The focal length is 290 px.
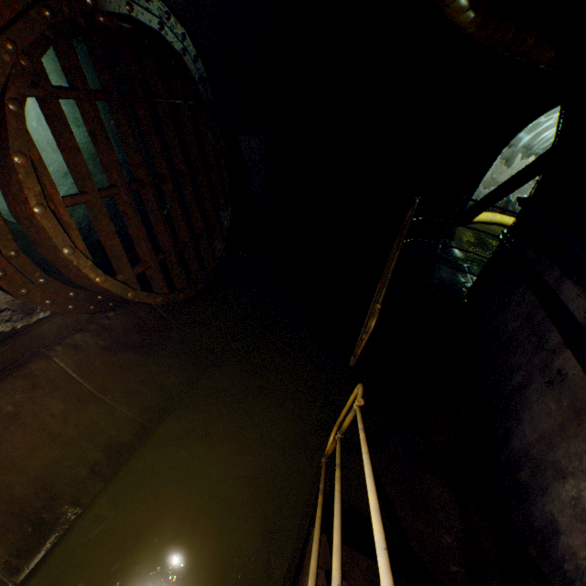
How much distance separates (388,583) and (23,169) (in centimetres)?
280

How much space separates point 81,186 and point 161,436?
2.45m

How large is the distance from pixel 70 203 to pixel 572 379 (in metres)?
4.09

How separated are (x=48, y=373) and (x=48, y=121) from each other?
2.26 metres

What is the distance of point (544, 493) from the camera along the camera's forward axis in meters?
2.13

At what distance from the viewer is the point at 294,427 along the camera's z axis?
344cm

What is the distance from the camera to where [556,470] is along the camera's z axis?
2107 mm

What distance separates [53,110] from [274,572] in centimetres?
392

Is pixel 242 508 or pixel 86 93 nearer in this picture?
pixel 86 93

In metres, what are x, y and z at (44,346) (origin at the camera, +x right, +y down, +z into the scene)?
(-2.55, 0.55, 3.01)

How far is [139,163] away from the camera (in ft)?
9.11

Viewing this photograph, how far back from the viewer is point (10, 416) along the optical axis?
2.56m

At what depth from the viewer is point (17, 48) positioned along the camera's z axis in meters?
1.79

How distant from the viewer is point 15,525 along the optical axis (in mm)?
2164

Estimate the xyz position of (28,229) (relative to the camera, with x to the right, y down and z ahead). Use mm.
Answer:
(-1882, -453, 2088)

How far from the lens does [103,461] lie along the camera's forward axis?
2619mm

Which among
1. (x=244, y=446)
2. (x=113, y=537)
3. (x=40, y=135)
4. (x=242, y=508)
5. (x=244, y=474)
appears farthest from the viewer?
(x=40, y=135)

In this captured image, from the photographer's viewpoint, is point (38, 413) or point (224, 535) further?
point (38, 413)

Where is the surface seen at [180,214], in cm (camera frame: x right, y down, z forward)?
(-125, -87, 327)

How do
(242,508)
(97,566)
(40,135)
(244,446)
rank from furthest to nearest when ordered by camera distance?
(40,135), (244,446), (242,508), (97,566)

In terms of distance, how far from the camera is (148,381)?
10.9 ft

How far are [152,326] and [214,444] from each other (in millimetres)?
1708

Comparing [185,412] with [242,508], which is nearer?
[242,508]
